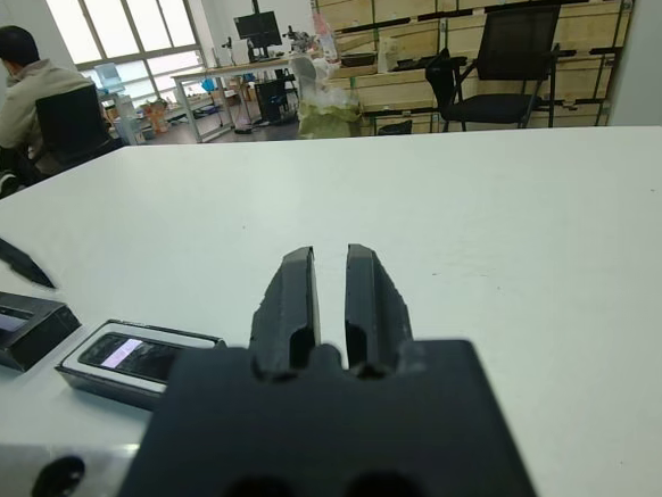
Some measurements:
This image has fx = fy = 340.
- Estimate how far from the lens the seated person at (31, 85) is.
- It's about 170.7 cm away.
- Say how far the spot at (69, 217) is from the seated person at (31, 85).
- That's roughly 177.0 cm.
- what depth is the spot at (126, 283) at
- I'd estimate 33.9 cm.
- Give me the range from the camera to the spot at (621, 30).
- Close to 196.3 cm.
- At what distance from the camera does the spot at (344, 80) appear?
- About 281.5 cm.
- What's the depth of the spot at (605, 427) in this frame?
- 15.6 cm.
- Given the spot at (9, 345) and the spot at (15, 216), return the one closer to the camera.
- It's the spot at (9, 345).
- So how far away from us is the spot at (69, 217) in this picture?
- That's 53.7 cm.
